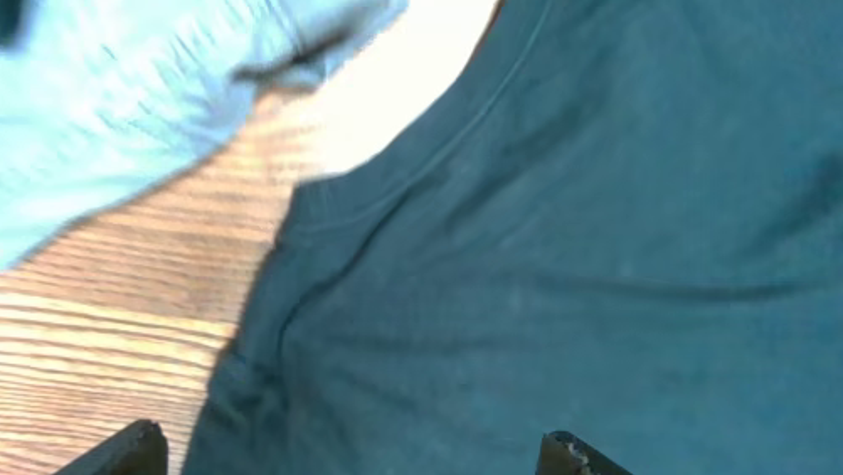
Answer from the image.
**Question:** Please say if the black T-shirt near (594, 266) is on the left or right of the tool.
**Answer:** right

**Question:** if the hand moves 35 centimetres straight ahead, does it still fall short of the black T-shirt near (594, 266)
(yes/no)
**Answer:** no

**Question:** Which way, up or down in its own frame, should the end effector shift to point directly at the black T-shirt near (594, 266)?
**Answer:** down

